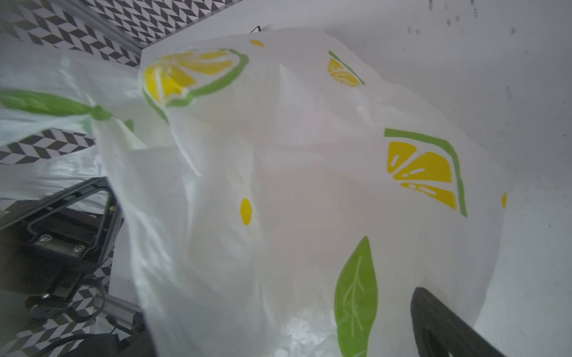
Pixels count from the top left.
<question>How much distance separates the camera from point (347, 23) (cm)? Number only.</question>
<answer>34.6</answer>
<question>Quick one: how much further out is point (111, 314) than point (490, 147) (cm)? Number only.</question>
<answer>24.9</answer>
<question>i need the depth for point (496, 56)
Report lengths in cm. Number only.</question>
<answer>25.2</answer>
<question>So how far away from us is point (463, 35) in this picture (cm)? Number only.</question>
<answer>27.0</answer>
